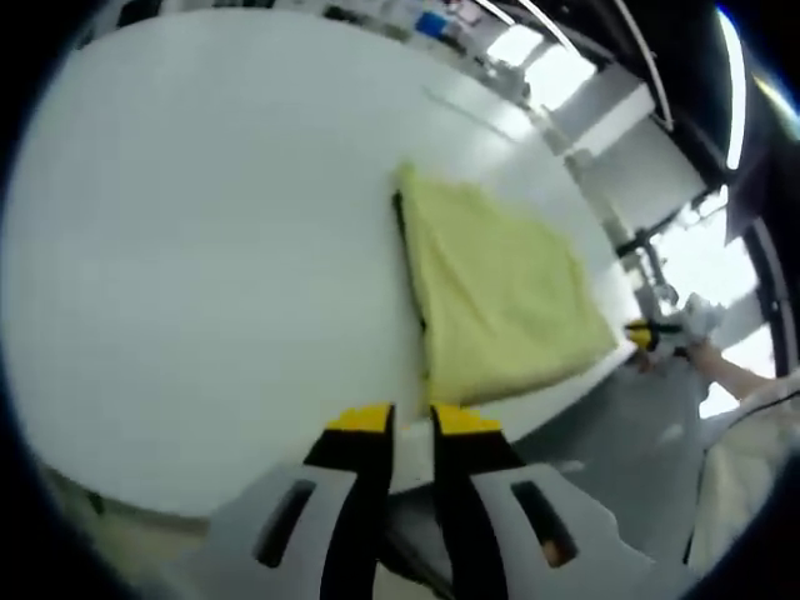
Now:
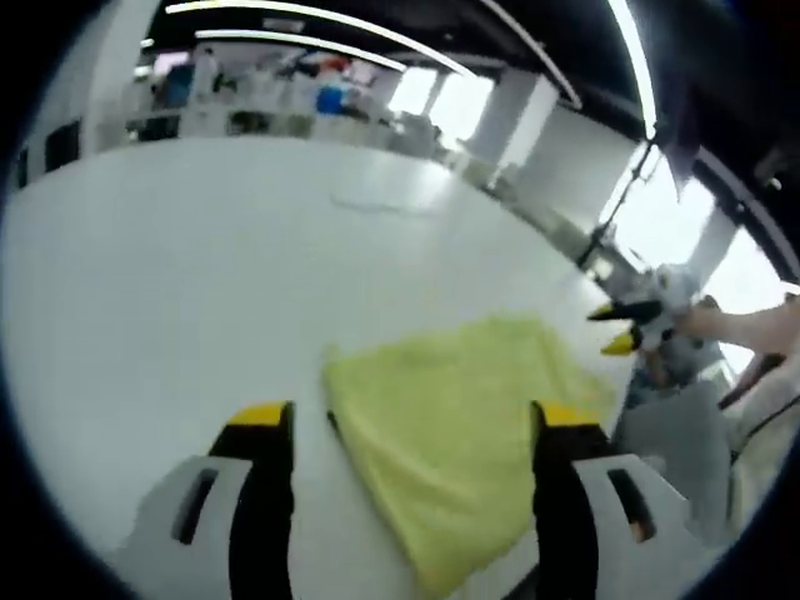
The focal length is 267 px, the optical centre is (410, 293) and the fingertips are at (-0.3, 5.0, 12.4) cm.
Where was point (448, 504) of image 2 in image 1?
[473, 308]
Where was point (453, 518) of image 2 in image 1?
[473, 325]
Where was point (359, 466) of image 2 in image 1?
[408, 236]
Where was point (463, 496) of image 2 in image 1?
[486, 315]
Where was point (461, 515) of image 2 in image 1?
[481, 329]
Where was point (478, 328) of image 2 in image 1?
[526, 219]
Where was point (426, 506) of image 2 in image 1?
[455, 299]
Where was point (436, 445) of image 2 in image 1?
[475, 262]
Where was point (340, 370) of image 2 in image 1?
[413, 174]
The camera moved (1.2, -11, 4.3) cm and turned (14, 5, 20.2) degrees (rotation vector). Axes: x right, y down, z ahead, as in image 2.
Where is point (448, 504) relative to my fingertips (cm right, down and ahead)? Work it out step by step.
In image 1: (473, 308)
Lens distortion: too large to triangulate
Estimated depth ~ 15.1 cm
Right of the camera ~ 2.8 cm
Down from the camera ~ 15.7 cm
Offset = (right, down, depth) - fingertips = (2.8, 15.7, 15.1) - (-0.3, 5.0, 12.4) = (3.1, 10.7, 2.7) cm
Between the fingers? no
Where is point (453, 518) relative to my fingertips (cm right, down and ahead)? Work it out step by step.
In image 1: (473, 325)
Lens distortion: too large to triangulate
Estimated depth ~ 14.2 cm
Right of the camera ~ 3.1 cm
Down from the camera ~ 16.5 cm
Offset = (right, down, depth) - fingertips = (3.1, 16.5, 14.2) - (-0.3, 5.0, 12.4) = (3.4, 11.5, 1.8) cm
Between the fingers? no
